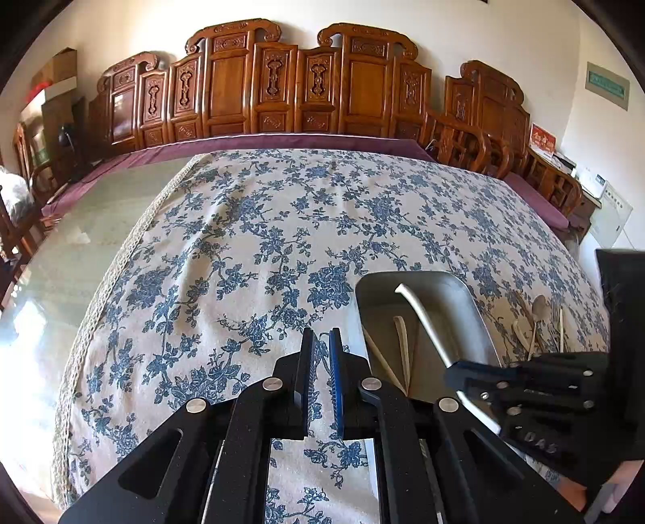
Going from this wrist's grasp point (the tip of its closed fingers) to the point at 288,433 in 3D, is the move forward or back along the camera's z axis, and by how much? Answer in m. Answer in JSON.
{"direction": "back", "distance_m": 0.064}

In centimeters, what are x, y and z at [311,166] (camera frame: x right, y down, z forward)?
(-2.5, -24.0, 51.5)

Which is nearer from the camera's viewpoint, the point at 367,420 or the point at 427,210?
the point at 367,420

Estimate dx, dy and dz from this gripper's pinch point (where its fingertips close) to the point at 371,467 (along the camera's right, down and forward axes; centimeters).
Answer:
(3.9, 12.1, 2.1)

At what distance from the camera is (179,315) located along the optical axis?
0.779ft

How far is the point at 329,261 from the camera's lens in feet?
1.026

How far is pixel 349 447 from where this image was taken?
6.56 inches

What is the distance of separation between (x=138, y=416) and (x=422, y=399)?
0.269 m

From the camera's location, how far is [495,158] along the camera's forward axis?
29.76 inches

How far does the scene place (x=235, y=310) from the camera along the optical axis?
0.253 metres

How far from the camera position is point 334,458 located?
159mm

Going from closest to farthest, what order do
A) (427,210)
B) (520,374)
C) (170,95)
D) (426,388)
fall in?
(520,374)
(426,388)
(427,210)
(170,95)

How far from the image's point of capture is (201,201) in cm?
39.7

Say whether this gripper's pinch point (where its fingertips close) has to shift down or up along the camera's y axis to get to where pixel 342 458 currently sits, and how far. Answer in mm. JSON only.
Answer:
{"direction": "down", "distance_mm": 114}

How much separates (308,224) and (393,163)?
0.359 metres

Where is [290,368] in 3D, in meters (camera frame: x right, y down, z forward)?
(-0.013, 0.038, 0.095)

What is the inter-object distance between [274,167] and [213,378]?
452 millimetres

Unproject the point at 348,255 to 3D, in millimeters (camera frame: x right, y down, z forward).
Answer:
(35, -25, 323)

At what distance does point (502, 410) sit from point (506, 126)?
5.711ft

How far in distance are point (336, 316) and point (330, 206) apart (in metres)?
0.213

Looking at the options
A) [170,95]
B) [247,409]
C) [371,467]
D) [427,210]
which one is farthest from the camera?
[170,95]

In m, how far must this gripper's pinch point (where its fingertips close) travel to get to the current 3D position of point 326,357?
0.104

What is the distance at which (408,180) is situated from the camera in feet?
1.691

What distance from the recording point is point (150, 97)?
87.7 centimetres

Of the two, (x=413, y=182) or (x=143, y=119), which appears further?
(x=143, y=119)

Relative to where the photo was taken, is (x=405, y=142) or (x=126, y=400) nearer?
(x=126, y=400)

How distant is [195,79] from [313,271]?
1.352 meters
